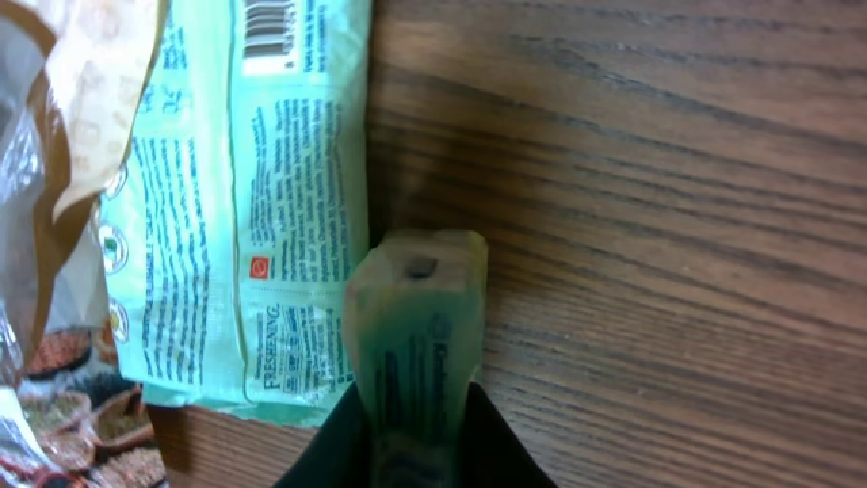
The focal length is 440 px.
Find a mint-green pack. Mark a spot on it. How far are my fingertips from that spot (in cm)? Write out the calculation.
Where the fingertips would meet: at (428, 403), depth: about 9.5 cm
Mint-green pack: at (233, 232), depth: about 10.6 cm
Ahead = object depth - fingertip depth = 10.6 - 9.5 = 1.1 cm
Right of the fingertips: about -4.7 cm
Down from the fingertips: about -3.7 cm
Total distance = sqrt(ahead^2 + right^2 + down^2) = sqrt(1.1^2 + (-4.7)^2 + (-3.7)^2) = 6.1 cm
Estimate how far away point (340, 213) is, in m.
0.102
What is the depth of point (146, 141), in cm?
10.4
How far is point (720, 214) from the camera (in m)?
0.108
